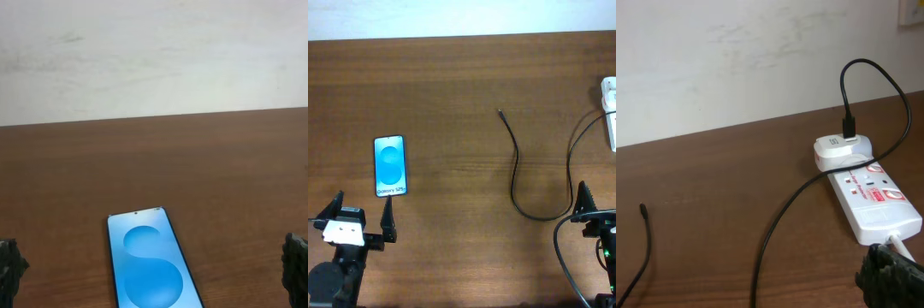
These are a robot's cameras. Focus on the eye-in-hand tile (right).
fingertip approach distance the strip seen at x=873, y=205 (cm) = 17.8
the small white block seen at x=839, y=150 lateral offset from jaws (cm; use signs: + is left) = -13.2
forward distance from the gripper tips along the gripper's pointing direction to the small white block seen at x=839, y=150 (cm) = 25.3
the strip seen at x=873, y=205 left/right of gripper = right
